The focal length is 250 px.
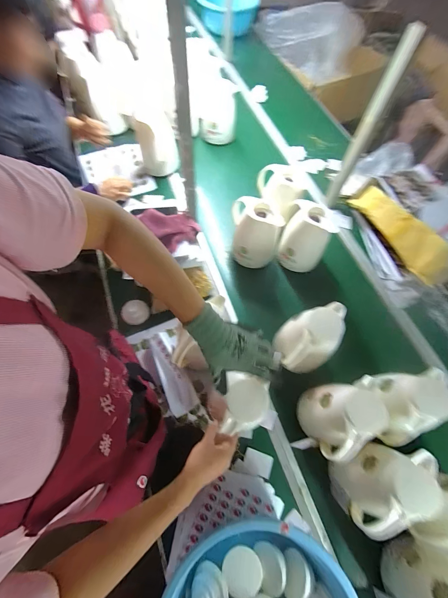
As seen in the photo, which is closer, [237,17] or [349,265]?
[349,265]

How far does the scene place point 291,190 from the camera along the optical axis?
856 millimetres

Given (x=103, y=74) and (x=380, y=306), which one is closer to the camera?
(x=380, y=306)

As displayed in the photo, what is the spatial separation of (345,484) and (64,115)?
4.994ft

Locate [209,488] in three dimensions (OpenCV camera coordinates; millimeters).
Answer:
(-36, 472, 600)

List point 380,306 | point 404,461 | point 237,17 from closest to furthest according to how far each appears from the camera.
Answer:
1. point 404,461
2. point 380,306
3. point 237,17

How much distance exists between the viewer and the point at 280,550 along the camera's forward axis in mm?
520

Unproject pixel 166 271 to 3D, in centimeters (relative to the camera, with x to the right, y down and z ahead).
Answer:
(-8.6, -3.9, 38.1)

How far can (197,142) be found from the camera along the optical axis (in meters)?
1.273

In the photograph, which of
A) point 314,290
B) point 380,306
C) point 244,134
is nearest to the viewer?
point 380,306

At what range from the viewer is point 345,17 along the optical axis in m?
1.486

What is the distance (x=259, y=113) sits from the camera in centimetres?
135.5

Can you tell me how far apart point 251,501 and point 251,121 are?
1358 millimetres

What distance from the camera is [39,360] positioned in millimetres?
225

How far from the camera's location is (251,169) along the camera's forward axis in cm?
122.0

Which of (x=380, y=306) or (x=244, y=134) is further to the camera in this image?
(x=244, y=134)

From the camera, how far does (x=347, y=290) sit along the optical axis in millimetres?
973

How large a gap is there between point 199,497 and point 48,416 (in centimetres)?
53.5

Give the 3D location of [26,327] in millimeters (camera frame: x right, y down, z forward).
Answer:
(-182, 28, 230)

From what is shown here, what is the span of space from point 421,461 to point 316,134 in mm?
1413

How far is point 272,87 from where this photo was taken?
59.91 inches

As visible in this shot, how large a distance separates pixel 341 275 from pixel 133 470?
898 mm

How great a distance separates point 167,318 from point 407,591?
0.826m
